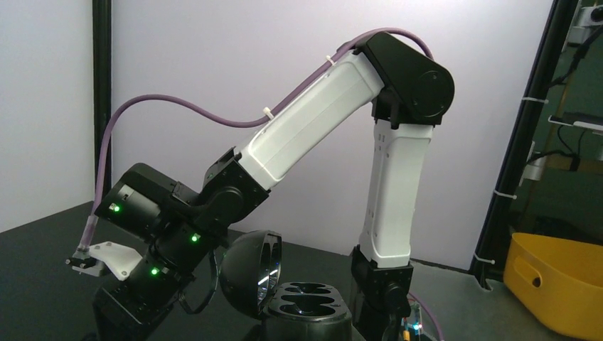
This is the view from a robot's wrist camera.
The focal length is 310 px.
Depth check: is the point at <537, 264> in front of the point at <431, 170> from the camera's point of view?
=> yes
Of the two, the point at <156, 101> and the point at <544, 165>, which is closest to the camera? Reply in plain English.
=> Out of the point at <156, 101> and the point at <544, 165>, closest to the camera is the point at <544, 165>.
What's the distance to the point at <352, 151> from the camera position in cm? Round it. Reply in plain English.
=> The camera depth at the point at <352, 151> is 74 cm.
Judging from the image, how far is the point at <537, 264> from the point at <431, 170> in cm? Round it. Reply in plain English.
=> The direct distance between the point at <537, 264> and the point at <431, 170> works out to 27 cm.
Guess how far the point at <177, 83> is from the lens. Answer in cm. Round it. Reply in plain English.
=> The point at <177, 83> has a depth from the camera of 78 cm.
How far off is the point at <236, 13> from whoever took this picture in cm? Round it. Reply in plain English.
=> The distance between the camera and the point at <236, 13> comes out to 72 cm.
